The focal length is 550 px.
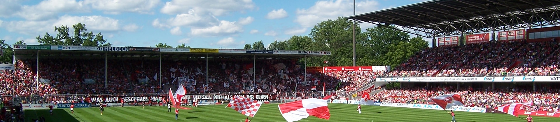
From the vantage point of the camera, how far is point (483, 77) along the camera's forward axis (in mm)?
58219

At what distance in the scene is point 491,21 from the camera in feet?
215

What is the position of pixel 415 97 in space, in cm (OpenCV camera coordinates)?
(1583, 427, 6425)

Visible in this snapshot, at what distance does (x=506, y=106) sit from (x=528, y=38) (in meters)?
31.9

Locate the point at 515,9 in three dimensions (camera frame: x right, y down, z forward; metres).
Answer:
(24.55, -5.34, 57.53)

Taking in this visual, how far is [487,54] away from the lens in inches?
2554

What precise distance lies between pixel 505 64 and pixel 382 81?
18.1m

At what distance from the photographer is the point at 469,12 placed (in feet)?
199

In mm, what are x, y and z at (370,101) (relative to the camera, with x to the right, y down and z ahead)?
(10492, 4729, 64062)

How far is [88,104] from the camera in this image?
61.9 m

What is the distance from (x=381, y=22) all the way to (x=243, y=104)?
44.2 meters

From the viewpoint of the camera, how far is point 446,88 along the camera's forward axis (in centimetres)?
6500

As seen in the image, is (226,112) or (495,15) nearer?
(226,112)

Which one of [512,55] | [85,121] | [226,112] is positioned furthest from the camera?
[512,55]

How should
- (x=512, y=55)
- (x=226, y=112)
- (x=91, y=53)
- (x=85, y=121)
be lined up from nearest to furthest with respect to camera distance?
(x=85, y=121), (x=226, y=112), (x=512, y=55), (x=91, y=53)

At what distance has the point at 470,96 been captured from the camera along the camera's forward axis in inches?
2324

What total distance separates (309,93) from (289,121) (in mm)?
50277

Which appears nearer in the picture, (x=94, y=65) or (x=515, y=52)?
(x=515, y=52)

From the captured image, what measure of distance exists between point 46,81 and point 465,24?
51.8 m

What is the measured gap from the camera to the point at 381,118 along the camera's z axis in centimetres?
4288

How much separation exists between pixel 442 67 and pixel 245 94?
24.9 metres

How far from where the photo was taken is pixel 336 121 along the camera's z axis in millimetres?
39594
